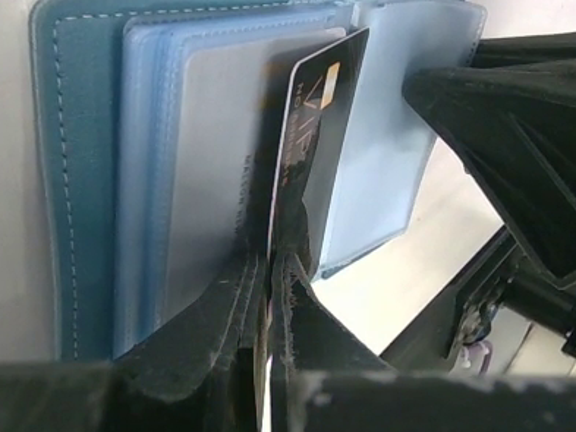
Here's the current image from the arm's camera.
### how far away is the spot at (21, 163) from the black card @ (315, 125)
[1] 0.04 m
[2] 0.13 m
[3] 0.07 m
[3]

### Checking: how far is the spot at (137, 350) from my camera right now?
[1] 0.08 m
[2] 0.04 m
[1]

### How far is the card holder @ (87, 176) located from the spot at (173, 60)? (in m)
0.03 m.

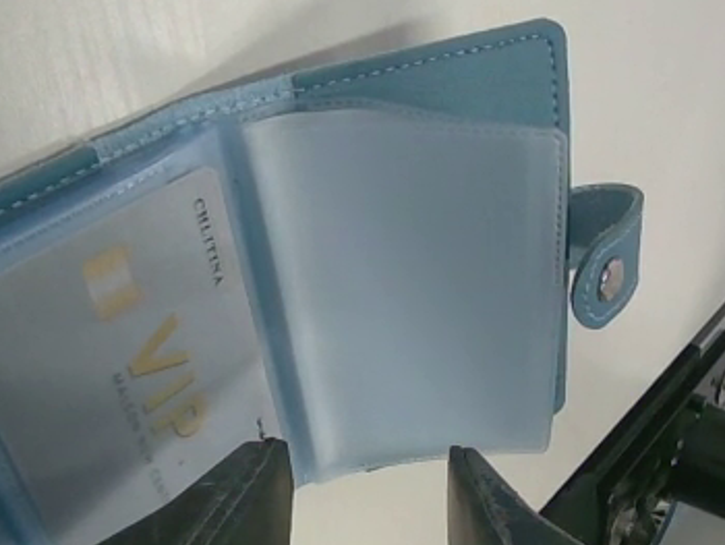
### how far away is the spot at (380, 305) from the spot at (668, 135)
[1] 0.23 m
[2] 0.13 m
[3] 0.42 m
[1]

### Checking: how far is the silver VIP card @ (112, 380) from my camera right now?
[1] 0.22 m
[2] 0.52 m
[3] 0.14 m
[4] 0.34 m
[3]

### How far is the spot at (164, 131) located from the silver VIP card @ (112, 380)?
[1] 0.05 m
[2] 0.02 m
[1]

